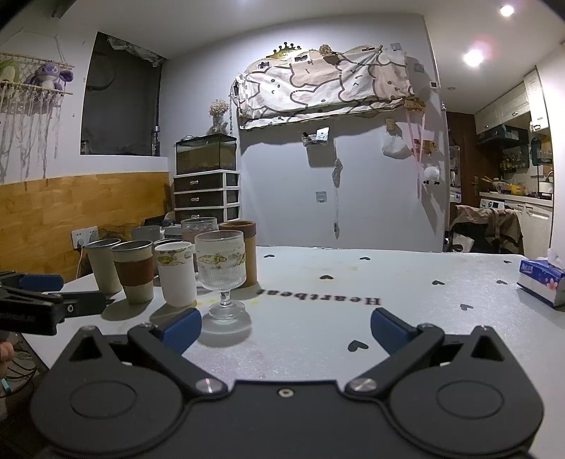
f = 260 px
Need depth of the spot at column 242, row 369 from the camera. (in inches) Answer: approximately 10.4 in
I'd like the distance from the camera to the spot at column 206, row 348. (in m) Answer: approximately 0.301 m
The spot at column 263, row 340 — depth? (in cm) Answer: approximately 32.2 cm
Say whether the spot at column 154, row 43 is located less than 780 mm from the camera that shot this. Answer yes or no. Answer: no
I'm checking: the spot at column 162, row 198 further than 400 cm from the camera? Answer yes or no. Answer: no
